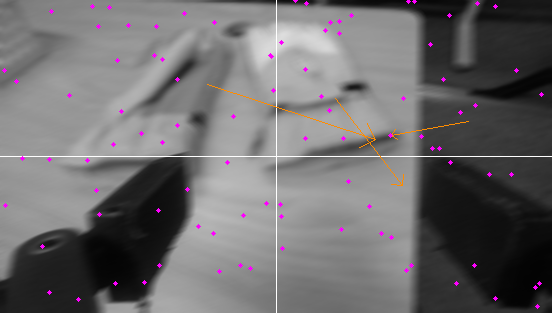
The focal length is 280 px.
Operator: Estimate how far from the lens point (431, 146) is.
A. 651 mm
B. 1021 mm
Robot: B
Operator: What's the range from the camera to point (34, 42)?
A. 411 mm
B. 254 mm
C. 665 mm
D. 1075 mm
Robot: A
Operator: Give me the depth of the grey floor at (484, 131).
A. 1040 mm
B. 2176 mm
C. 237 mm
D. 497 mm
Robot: A
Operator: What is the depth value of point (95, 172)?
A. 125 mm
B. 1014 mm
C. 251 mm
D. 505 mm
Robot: C
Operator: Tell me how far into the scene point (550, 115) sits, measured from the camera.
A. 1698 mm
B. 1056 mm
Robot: B
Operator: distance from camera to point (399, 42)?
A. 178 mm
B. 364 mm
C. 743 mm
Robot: B
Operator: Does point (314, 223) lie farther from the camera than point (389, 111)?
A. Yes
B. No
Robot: B
